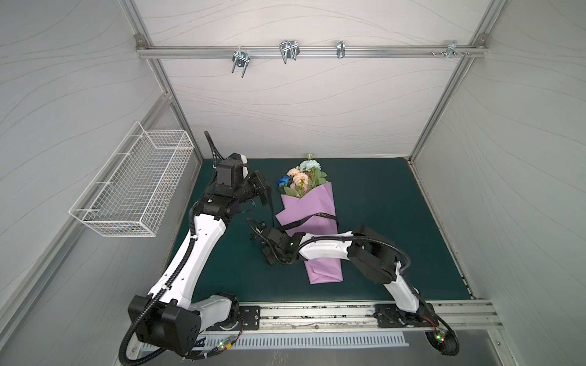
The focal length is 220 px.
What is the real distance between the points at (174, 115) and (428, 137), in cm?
123.6
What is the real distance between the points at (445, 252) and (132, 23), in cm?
142.9
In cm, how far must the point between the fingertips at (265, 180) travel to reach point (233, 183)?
21.4
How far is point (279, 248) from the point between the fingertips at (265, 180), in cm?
23.1
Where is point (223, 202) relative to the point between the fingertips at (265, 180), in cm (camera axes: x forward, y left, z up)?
-25.6, 6.1, -5.0
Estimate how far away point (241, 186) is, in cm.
62.2
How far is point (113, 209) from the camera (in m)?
0.642
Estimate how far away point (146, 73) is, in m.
0.841
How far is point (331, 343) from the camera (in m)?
0.713
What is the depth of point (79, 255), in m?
0.601
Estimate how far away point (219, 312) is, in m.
0.604
